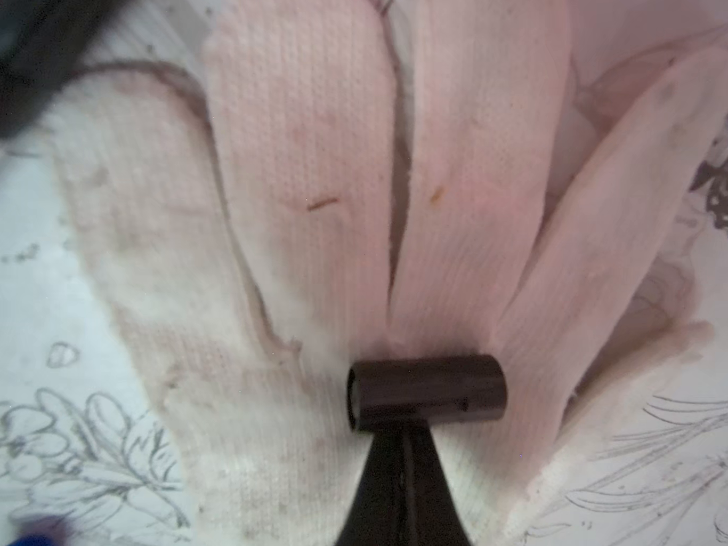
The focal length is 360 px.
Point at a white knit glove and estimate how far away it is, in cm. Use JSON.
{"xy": [232, 216], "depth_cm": 6.9}
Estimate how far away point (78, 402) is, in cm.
8.0
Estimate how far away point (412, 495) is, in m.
0.064
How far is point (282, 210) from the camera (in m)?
0.069
